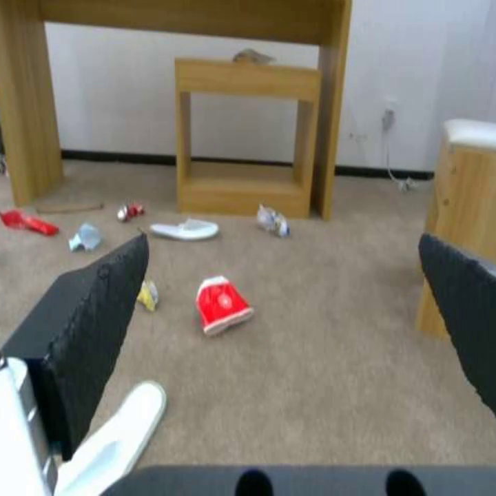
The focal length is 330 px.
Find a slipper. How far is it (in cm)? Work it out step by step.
Location: (194, 229)
Endpoints: (150, 229), (218, 229)
Span in pixels = 218 − 150 = 68 px
True span ≈ 25.7 cm
Depth = focal length × true span / span in pixels = 330 × 25.7 / 68 = 124.7 cm
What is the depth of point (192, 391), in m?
0.719
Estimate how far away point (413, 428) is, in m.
0.687
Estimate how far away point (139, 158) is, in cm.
200.6
